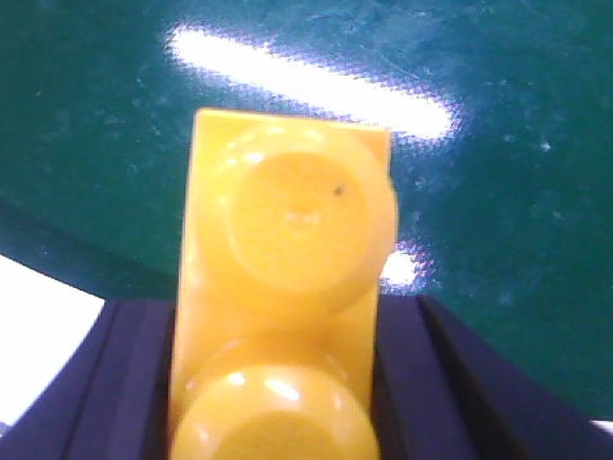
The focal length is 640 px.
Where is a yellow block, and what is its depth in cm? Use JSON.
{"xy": [291, 219], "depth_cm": 8.4}
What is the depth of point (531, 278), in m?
0.340
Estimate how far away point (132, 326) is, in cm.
9.8
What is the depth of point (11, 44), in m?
0.396
